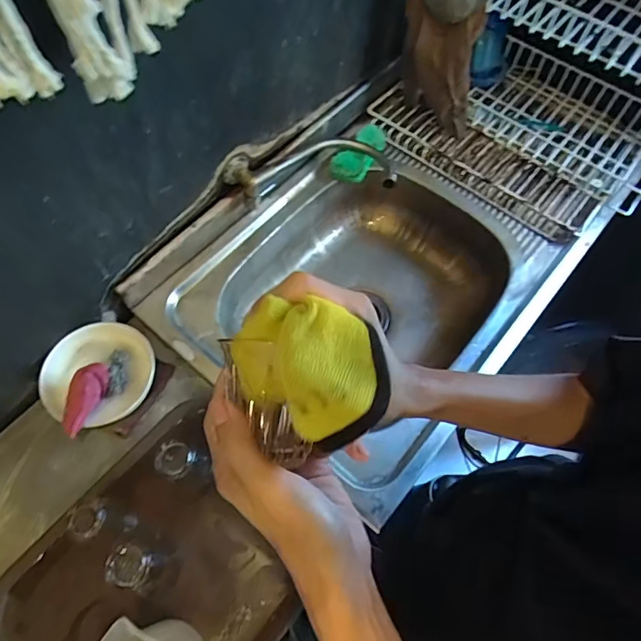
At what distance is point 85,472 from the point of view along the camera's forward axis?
65.7 centimetres

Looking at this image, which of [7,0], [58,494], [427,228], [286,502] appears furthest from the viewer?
[427,228]

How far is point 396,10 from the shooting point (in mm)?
763

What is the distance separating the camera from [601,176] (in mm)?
859

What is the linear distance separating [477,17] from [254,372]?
790 mm

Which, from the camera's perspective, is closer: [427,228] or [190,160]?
[190,160]

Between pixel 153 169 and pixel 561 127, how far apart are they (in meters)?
0.786

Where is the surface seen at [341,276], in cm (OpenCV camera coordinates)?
(4.2, -8.9, 96.7)

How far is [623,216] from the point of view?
2.763 feet

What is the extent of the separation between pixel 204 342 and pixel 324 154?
1.413 feet

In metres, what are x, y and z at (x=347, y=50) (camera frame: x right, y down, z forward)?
(0.046, -0.454, 0.807)

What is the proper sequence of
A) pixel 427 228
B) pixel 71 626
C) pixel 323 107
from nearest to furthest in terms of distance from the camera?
pixel 71 626, pixel 323 107, pixel 427 228

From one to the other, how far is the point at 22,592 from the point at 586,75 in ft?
4.060

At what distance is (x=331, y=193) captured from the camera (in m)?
0.915

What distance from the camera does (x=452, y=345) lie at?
871mm

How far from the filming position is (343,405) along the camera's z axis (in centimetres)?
24.4

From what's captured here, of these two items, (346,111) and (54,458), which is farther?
(346,111)

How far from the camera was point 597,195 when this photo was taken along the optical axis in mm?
861

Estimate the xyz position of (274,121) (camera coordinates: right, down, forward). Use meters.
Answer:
(-0.075, -0.325, 0.783)

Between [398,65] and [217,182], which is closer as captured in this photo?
[217,182]

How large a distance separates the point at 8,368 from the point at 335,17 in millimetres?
686

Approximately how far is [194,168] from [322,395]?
0.556 metres

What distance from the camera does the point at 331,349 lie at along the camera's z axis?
25.8cm
